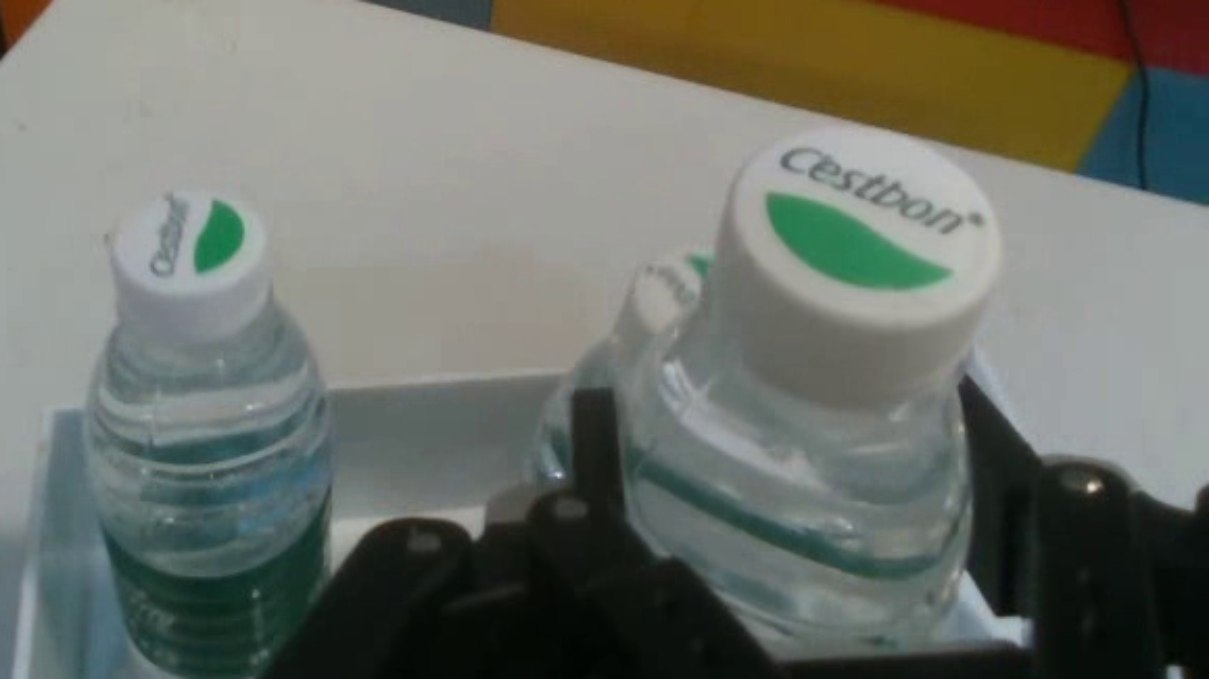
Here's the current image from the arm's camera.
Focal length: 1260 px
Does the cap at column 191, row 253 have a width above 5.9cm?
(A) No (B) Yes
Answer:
(A) No
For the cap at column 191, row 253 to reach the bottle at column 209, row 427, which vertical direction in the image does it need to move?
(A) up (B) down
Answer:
(B) down
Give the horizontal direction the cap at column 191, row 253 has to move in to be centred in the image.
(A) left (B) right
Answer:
(B) right
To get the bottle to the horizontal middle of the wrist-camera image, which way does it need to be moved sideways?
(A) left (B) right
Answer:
(B) right
